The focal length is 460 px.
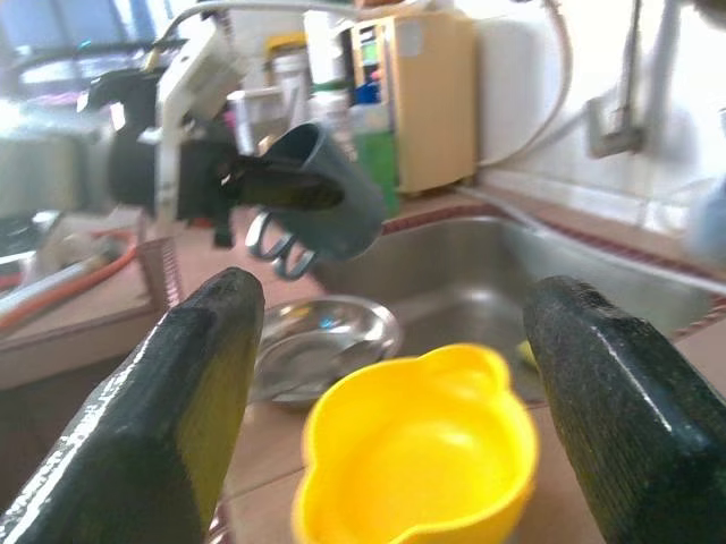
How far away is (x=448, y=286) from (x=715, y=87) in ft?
1.378

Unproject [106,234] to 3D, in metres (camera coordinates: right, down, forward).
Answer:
(-0.603, -0.077, 1.062)

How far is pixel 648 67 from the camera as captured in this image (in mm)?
526

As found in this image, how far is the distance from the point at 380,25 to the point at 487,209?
32.7 centimetres

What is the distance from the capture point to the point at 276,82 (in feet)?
3.939

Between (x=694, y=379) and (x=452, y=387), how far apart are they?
21.7 cm

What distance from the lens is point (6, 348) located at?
0.710 metres

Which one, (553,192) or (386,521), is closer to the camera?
(386,521)

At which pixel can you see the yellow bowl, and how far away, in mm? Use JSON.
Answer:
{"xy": [420, 443], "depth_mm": 261}

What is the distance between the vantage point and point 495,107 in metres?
0.770

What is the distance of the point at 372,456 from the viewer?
0.828ft

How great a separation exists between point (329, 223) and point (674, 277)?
0.367 metres

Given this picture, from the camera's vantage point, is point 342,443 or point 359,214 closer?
point 342,443

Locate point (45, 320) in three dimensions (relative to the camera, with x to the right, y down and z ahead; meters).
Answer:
(-0.539, 0.091, 0.768)

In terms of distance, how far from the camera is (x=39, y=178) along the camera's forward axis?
0.245 m

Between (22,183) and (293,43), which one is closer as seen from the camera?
(22,183)

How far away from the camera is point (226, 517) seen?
262 mm

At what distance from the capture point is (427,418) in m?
0.269
